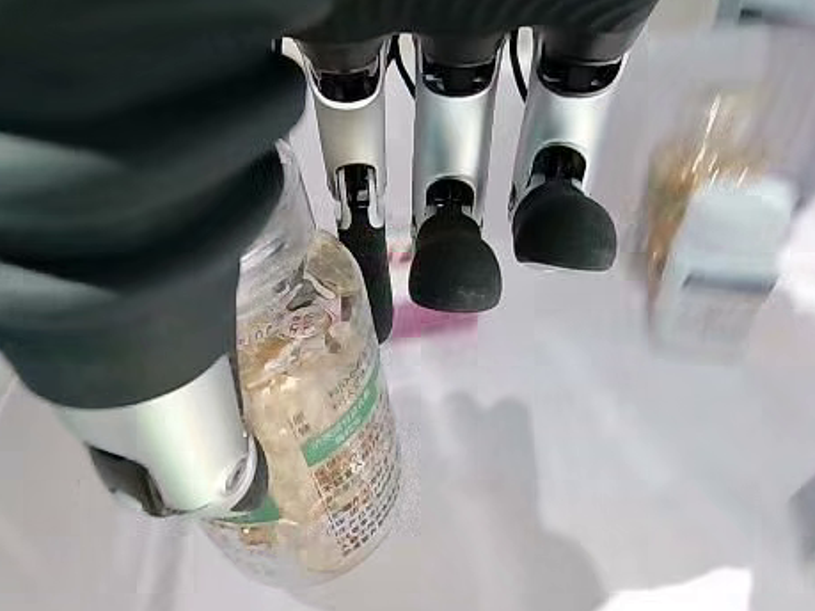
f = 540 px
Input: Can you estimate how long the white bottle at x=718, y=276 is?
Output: 0.081 m
